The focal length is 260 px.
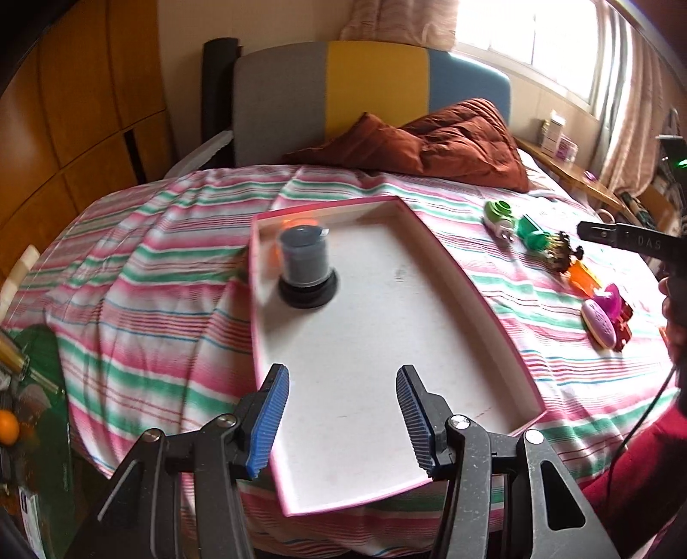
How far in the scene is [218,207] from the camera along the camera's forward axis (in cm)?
37.0

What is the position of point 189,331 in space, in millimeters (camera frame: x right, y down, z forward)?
(-144, 29, 220)

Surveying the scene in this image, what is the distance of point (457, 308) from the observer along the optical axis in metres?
0.232

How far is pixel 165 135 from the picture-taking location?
36.61 inches

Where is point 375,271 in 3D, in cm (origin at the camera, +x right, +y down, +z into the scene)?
(3.5, -2.9, 26.5)

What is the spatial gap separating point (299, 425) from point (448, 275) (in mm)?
192

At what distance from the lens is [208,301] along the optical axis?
24.4 centimetres

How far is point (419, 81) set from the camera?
0.676 metres

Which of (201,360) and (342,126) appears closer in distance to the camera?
(201,360)

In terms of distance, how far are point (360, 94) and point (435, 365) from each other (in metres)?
0.950

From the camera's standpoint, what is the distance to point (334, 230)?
31.2 cm

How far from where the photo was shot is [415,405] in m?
0.086

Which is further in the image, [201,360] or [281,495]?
[201,360]

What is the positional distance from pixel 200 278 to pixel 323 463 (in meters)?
0.228

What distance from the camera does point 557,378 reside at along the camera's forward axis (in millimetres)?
185

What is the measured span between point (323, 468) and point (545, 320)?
273 millimetres

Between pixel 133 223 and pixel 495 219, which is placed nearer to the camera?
pixel 495 219

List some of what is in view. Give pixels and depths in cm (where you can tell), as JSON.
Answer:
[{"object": "light green toy", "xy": [498, 217], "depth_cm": 32.2}, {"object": "headboard", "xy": [374, 90], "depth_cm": 71.8}, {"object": "rust-red quilt", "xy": [442, 142], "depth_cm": 44.5}, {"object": "pink-rimmed white tray", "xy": [468, 301], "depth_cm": 22.1}, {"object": "wooden wardrobe", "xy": [65, 107]}, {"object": "dark green toy", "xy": [533, 234], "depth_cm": 30.4}]
